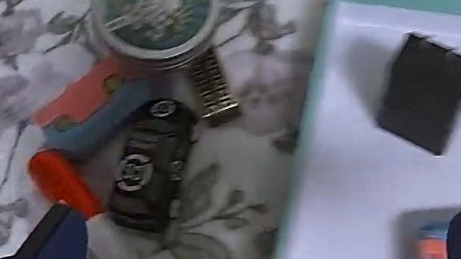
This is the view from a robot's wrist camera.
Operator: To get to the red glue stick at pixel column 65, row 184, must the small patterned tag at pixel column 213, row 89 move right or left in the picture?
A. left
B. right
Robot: A
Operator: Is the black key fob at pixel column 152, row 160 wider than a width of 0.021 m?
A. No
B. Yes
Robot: B
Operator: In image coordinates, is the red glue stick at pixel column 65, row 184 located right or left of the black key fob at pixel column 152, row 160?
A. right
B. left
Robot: B
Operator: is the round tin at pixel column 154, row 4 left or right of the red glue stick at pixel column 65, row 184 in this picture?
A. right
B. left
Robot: A
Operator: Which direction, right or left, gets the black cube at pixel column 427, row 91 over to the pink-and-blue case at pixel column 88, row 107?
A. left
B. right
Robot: A
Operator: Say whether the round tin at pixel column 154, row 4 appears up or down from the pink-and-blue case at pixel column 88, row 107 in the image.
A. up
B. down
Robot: A
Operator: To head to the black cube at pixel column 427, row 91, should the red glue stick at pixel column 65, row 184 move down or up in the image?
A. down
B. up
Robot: B
